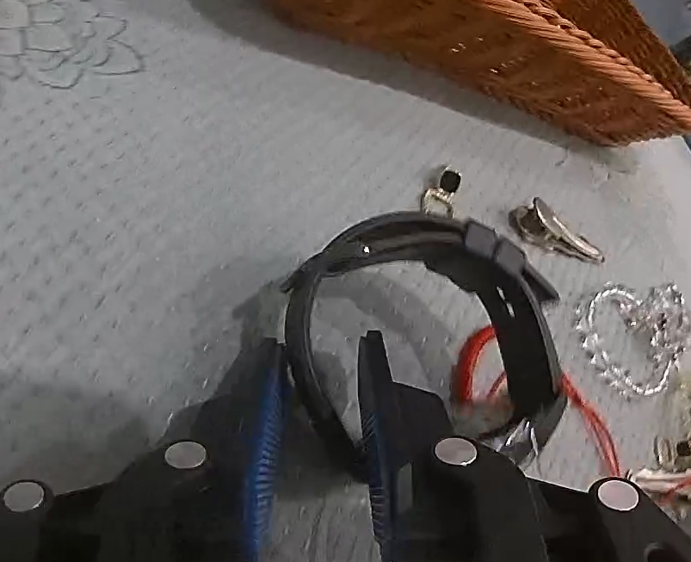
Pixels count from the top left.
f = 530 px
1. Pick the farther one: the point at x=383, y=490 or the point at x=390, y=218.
The point at x=390, y=218 is more distant.
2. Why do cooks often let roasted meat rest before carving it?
Resting helps the meat hold on to its juices when it is cut.
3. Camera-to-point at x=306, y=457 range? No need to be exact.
Somewhere near 5 inches.
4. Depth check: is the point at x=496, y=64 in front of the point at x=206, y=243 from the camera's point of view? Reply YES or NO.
NO
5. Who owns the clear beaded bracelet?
I can't tell from a photo.
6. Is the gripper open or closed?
The gripper is partly open, with a gap between its two fingers.
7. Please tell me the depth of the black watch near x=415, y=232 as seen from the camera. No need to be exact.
The black watch near x=415, y=232 sits about 6 inches away.
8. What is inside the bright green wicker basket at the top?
The basket is brown, not green.
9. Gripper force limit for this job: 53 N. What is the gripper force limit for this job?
The gripper force limit is 53 N.
